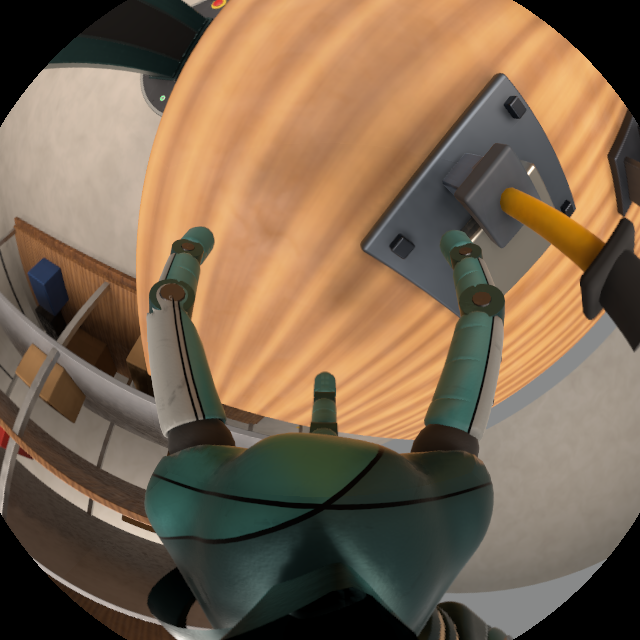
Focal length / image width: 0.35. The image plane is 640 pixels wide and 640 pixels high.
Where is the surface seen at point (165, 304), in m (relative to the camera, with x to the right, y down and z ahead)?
(-0.053, -0.005, 0.064)

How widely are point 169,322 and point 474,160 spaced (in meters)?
0.193

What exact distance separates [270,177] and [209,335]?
0.209 meters

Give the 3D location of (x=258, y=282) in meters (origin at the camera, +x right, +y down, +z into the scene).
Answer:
(-0.061, -0.037, 0.216)

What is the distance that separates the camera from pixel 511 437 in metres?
2.961

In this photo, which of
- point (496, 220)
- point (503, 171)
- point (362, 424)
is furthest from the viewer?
point (362, 424)

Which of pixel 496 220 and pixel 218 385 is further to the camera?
pixel 218 385

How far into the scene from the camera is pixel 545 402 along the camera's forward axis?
8.485 ft

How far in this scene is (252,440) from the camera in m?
1.015

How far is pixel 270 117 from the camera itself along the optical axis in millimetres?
113

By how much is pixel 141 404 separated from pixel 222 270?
3.702 feet

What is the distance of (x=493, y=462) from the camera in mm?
3037

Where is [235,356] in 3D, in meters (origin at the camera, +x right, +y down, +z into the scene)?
(-0.119, 0.052, 0.301)

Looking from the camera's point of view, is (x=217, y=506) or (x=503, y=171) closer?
(x=217, y=506)

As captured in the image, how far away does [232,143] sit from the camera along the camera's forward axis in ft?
0.410

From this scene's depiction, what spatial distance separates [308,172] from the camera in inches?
5.73

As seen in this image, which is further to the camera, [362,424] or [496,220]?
[362,424]

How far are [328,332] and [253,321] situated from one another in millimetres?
89

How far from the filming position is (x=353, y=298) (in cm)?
23.0

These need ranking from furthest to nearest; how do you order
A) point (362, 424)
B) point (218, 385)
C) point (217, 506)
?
point (362, 424) → point (218, 385) → point (217, 506)

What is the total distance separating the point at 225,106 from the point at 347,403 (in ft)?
1.470

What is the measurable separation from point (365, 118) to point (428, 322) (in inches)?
8.92

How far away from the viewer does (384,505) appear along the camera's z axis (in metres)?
0.021
